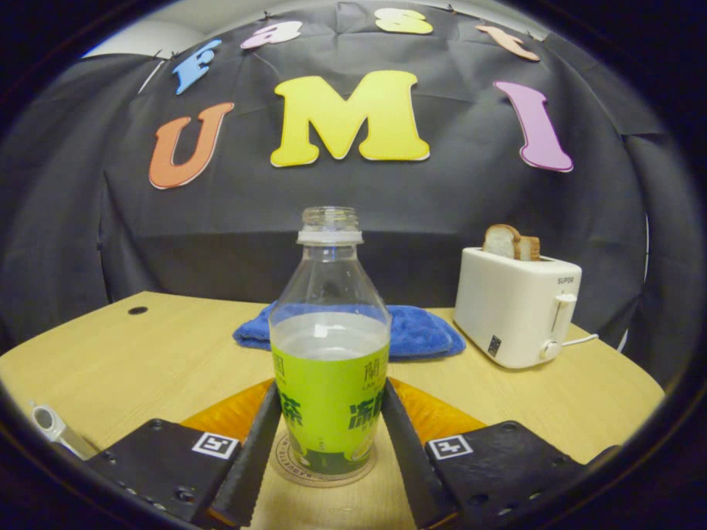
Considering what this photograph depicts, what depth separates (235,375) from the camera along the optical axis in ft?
0.88

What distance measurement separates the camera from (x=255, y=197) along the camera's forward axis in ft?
1.67

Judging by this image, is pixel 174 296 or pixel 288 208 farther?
pixel 174 296

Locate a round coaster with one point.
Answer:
[295,473]

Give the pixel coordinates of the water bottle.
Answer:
(330, 359)

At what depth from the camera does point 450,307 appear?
516mm

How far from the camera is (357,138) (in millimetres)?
467

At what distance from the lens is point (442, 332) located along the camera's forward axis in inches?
13.28

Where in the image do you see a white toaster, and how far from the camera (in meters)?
(519, 305), 0.256 meters

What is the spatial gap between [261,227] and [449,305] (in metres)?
0.46

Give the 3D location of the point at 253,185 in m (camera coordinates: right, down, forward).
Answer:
(-0.227, -0.208, 0.506)

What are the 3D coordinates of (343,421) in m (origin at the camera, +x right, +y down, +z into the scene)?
(-0.004, 0.088, 0.100)

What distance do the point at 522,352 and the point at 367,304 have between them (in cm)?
28.7

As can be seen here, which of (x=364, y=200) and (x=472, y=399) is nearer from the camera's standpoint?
(x=472, y=399)

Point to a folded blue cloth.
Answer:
(415, 332)

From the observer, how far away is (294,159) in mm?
487

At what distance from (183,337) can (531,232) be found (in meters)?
0.75

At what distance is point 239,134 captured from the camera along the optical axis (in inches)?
19.63

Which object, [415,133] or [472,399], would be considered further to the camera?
[415,133]

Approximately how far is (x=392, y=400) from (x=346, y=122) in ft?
1.85

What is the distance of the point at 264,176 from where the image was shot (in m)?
0.50
